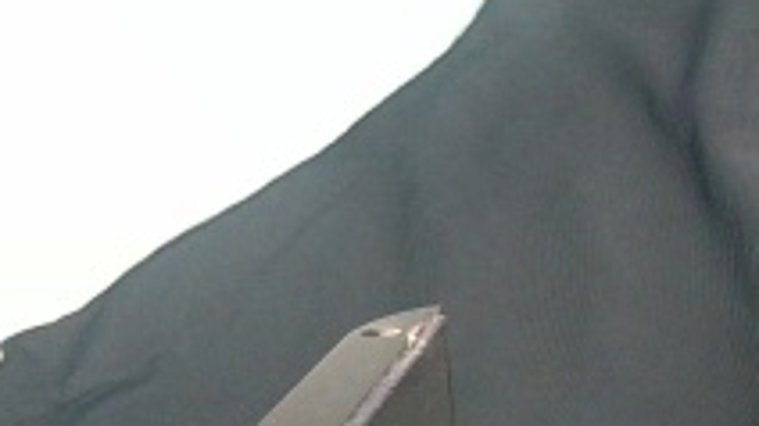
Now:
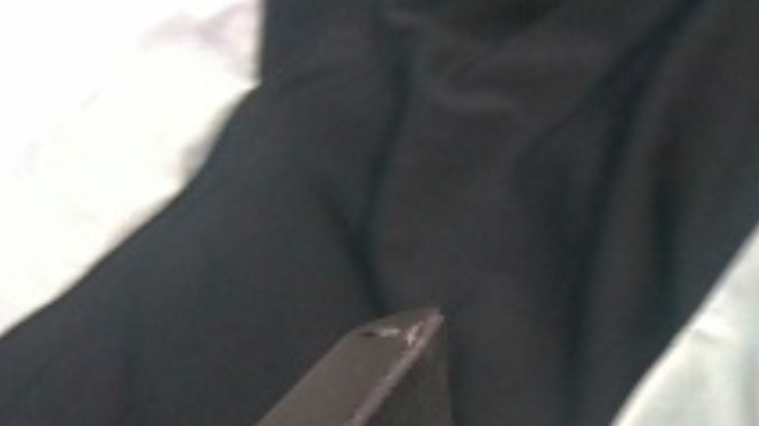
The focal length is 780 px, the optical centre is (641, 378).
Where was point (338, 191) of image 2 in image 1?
[641, 53]
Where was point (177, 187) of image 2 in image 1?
[442, 41]
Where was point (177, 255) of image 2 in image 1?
[448, 112]
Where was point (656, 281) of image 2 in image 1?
out of view
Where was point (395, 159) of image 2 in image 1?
[719, 19]
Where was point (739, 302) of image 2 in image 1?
out of view
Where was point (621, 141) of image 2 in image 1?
out of view
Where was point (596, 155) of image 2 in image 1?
out of view
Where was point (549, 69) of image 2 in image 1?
out of view
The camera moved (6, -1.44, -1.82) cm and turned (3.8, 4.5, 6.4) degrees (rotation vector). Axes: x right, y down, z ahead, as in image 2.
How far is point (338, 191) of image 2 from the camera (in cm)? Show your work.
Match in image 1: (641, 53)
Lens distortion: small
Without the rotation = (641, 53) rotated by (-3.8, -4.5, -6.4) degrees = (548, 116)
Disparity in x = 548 - 338 = 210 px
Pixels from centre = 548 - 641 = -93 px
Depth = (focal length * move right - pixels from centre * move ahead) / disparity = (780 * 6 - (-93) * (-1.82)) / 210 = (4680 - 169.26) / 210 = 4510.74 / 210 = 21.5 cm
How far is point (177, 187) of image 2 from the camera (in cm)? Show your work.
Match in image 1: (442, 41)
Lens distortion: small
Without the rotation = (442, 41) rotated by (-3.8, -4.5, -6.4) degrees = (347, 121)
Disparity in x = 347 - 177 = 170 px
Pixels from centre = 347 - 641 = -294 px
Depth = (focal length * move right - pixels from centre * move ahead) / disparity = (780 * 6 - (-294) * (-1.82)) / 170 = (4680 - 535.08) / 170 = 4144.92 / 170 = 24.4 cm
